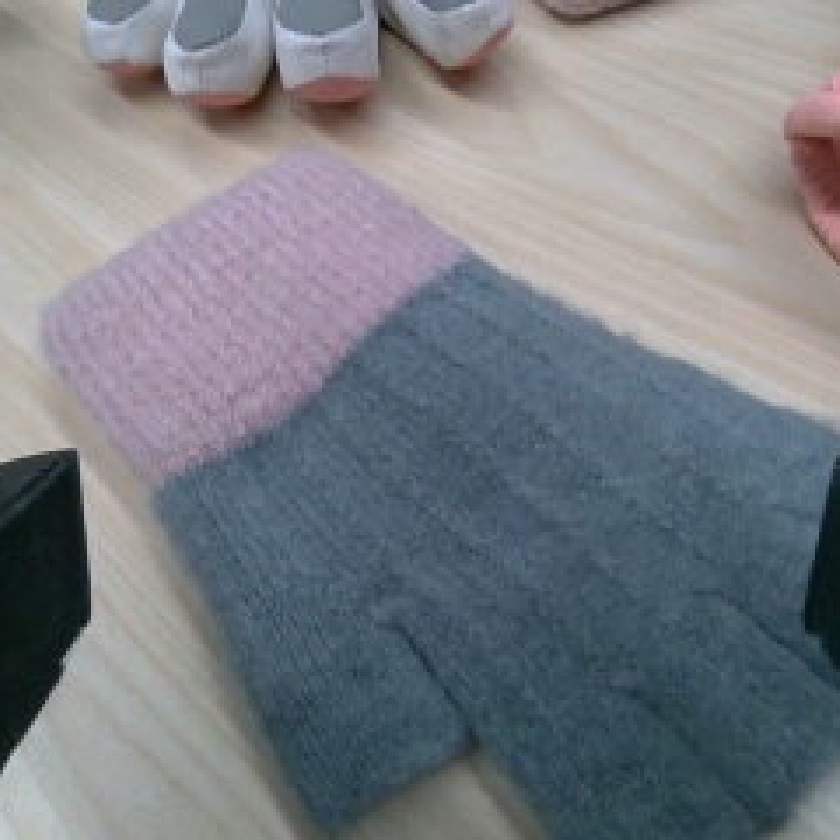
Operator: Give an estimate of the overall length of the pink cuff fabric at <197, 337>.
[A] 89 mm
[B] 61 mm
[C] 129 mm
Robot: [A] 89 mm
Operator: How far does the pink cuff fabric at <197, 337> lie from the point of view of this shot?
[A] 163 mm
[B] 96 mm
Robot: [A] 163 mm
